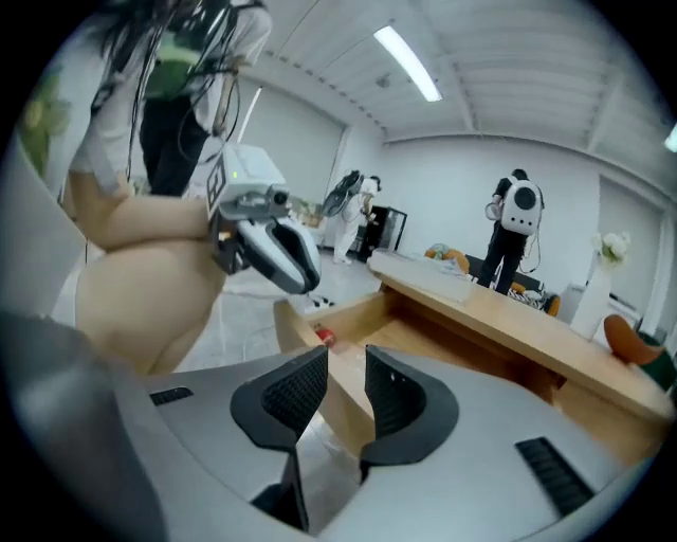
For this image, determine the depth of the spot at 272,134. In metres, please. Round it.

2.0

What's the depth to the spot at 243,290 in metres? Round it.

0.9

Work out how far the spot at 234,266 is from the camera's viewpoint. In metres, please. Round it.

0.2

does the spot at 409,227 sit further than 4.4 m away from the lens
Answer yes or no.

no

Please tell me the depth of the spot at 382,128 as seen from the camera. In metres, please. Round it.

2.8

